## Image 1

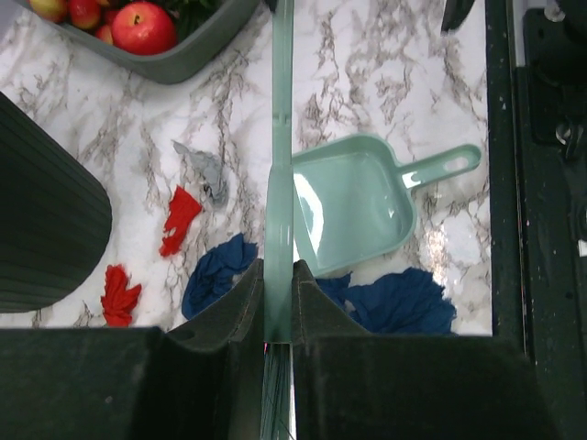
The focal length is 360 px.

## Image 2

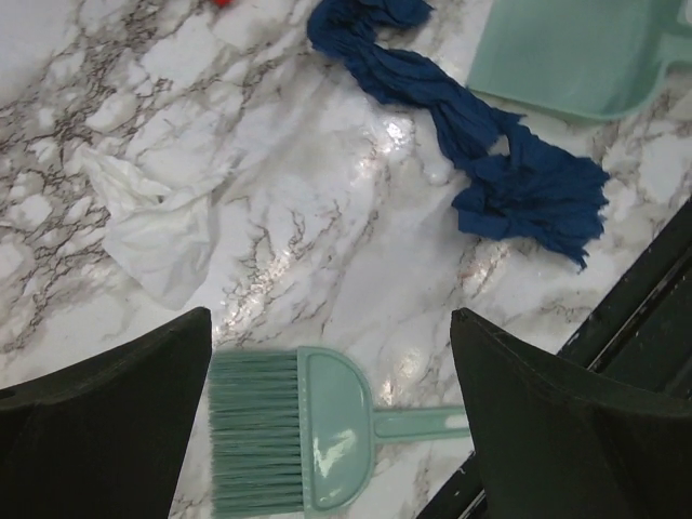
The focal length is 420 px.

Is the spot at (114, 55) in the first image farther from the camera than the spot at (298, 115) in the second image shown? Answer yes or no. Yes.
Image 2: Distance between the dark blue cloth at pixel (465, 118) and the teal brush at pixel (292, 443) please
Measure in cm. 25.9 cm.
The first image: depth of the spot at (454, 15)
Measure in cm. 11.3 cm.
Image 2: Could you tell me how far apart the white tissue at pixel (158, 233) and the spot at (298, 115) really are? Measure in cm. 13.2 cm.
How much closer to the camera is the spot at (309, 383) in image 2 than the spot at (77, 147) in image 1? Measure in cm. 15.6 cm.
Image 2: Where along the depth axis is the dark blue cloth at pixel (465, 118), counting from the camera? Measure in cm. 29.1 cm.
